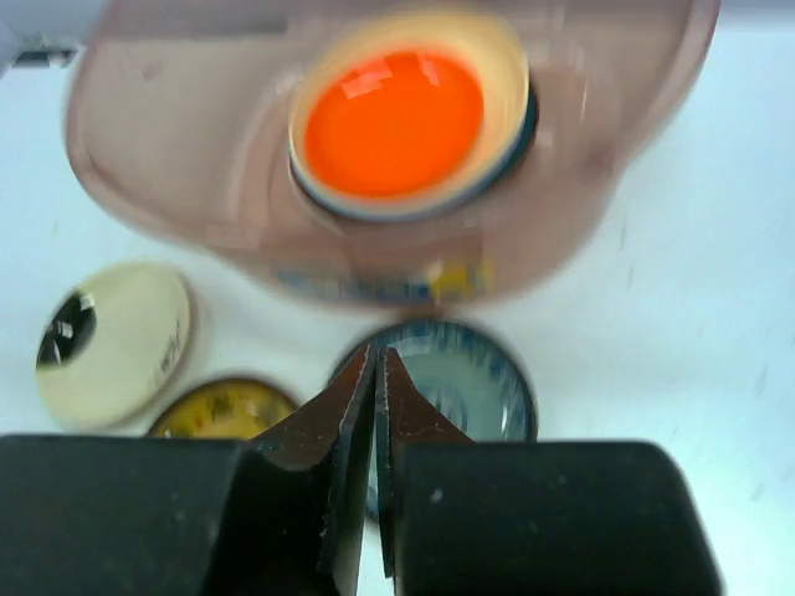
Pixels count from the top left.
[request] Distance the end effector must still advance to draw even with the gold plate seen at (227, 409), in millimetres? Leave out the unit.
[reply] 94
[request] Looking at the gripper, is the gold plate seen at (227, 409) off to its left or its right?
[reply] left
